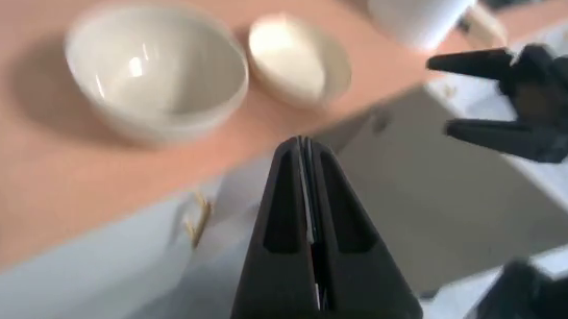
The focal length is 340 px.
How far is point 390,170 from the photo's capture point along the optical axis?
0.745 metres

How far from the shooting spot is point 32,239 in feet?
0.790

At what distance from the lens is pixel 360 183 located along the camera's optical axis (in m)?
0.808

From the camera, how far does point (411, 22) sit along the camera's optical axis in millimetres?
589

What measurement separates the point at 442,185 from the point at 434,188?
2.1 centimetres

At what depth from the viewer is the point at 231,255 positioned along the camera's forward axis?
105.2 cm

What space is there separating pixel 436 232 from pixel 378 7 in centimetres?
47.4

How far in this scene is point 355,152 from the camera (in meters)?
0.781

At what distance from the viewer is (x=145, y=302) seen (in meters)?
0.881

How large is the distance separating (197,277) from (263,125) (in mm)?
738

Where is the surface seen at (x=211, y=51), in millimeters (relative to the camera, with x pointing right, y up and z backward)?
(-77, 113, -359)

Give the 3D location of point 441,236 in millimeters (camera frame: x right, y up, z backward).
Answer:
(336, -164, -726)

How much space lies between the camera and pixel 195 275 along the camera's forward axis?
0.975 metres

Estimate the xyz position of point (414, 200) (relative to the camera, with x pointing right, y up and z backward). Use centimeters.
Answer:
(28.2, -9.0, -74.0)

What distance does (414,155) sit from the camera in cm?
69.6

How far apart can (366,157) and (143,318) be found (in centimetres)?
69.7
